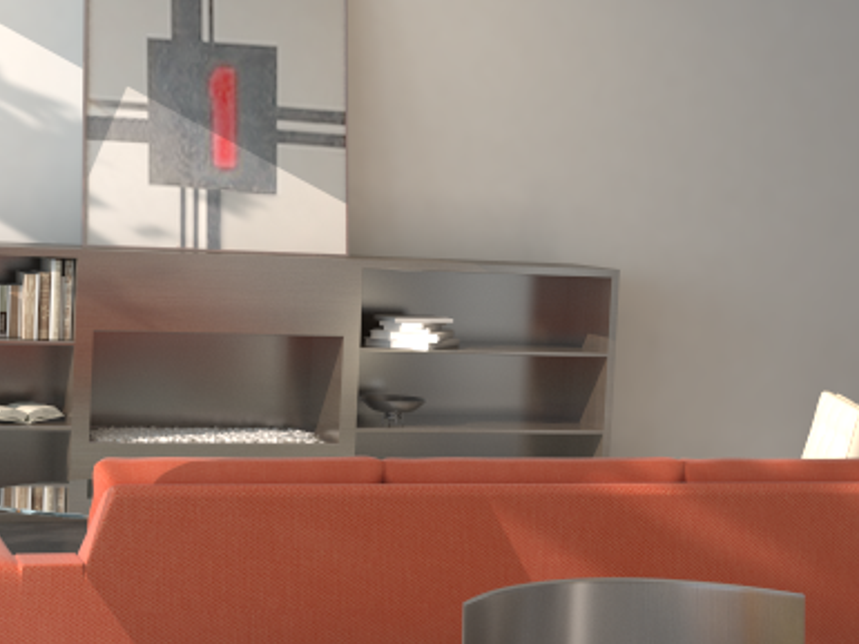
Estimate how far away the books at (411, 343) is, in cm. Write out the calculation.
Endpoints: (364, 343), (460, 344)
True size ≈ 44.3 cm
Size in pixels = sqrt((460 - 364)^2 + (344 - 343)^2) = 96 px
Focal length ≈ 1980 px
Depth = focal length * true size / size in pixels = 1980 * 44.3 / 96 = 913.7 cm
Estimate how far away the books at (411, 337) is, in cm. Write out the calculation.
Endpoints: (368, 338), (456, 338)
True size ≈ 40.3 cm
Size in pixels = 456 - 368 = 88 px
Depth = focal length * true size / size in pixels = 1980 * 40.3 / 88 = 906.8 cm
